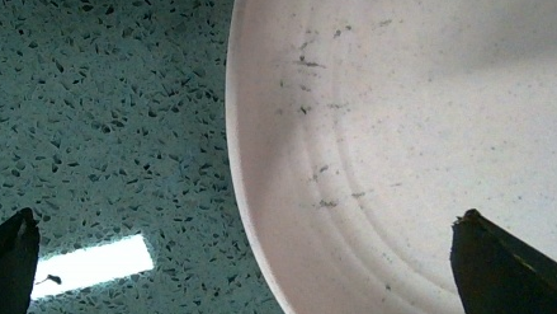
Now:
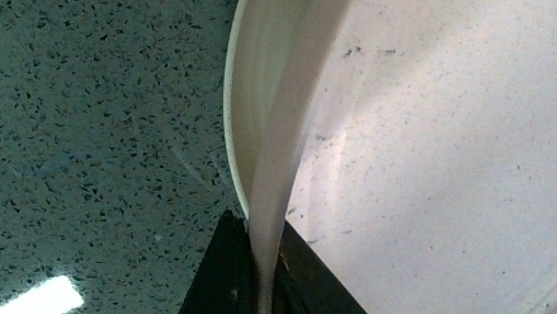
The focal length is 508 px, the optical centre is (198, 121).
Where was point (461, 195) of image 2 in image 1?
out of view
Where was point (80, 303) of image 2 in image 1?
out of view
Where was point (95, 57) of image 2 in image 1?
out of view
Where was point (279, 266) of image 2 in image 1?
on the gripper
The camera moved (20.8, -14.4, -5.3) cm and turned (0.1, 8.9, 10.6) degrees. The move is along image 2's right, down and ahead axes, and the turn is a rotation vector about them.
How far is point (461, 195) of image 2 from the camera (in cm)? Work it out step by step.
Same point in image 1: out of view, so can't triangulate
Estimated depth ≈ 13.0 cm
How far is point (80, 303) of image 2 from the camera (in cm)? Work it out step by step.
Same point in image 1: out of view, so can't triangulate
Estimated depth ≈ 20.8 cm
